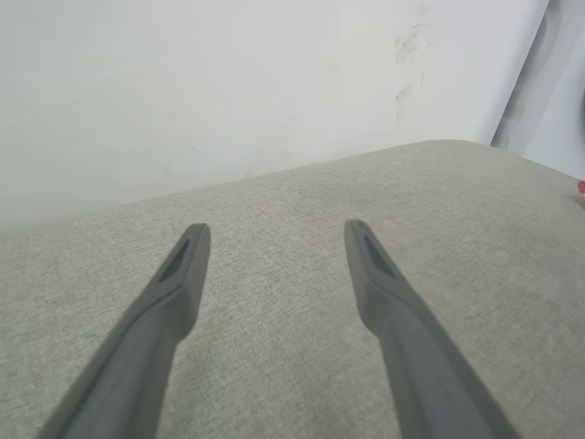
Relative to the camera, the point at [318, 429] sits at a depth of 0.13 m.
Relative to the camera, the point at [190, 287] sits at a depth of 0.08 m.
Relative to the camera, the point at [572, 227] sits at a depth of 0.29 m.
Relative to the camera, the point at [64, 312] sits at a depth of 0.17 m.
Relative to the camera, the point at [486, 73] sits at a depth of 0.78 m.
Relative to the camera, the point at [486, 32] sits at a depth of 0.70 m.
